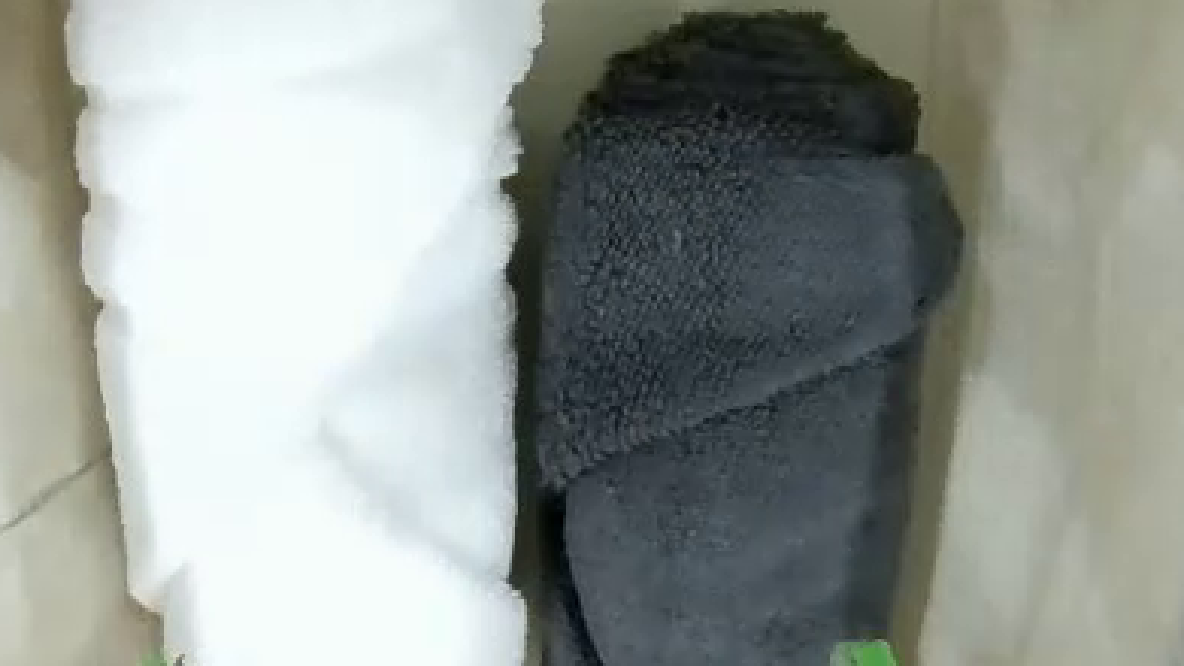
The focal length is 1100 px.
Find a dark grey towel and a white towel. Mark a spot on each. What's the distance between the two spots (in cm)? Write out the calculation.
Dark grey towel: pixel (728, 479), depth ≈ 19.8 cm
White towel: pixel (304, 513), depth ≈ 19.0 cm
Offset in the image plane ≈ 7.6 cm
Depth offset = 19.8 − 19.0 = 0.8 cm
Straight-line distance = √(offset in the image plane² + depth offset²) = √(7.6² + 0.8²) = 7.6 cm
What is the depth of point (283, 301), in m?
0.175
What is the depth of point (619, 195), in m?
0.190
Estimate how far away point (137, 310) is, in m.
0.176
